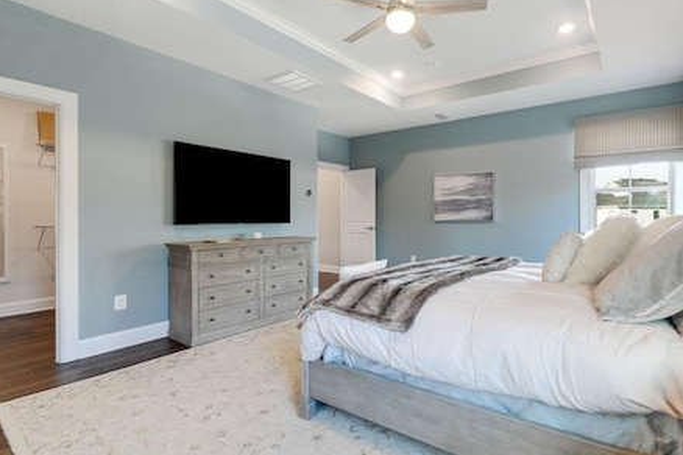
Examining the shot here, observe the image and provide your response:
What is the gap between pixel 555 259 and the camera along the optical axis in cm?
205

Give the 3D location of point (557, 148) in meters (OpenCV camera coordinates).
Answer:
(2.73, -0.99, 4.37)

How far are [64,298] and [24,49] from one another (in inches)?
71.4

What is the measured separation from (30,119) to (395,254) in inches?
196

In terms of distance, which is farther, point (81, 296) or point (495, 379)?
point (81, 296)

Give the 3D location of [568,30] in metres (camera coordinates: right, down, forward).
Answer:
(2.07, -1.79, 3.12)

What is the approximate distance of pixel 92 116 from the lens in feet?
10.6

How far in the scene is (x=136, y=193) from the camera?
11.5ft

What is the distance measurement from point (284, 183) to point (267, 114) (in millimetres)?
808

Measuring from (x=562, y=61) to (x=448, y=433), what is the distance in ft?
12.3

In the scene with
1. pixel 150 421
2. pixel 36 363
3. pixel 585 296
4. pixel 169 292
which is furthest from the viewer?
pixel 169 292

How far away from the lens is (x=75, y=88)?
3146 millimetres

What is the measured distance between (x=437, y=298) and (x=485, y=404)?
466 millimetres

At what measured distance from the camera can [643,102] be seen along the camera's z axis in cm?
376

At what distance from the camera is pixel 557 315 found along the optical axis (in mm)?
1334

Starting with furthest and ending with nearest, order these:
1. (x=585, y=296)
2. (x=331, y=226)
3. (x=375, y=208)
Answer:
(x=331, y=226) > (x=375, y=208) > (x=585, y=296)

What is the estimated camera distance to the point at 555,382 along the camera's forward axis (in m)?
1.23

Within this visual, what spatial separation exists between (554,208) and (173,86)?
442 cm

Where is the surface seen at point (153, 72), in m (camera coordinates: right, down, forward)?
(-1.63, -1.39, 3.54)

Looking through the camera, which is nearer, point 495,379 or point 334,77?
point 495,379

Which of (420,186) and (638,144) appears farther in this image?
(420,186)

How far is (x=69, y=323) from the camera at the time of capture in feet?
10.3

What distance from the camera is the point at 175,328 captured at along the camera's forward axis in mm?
3626
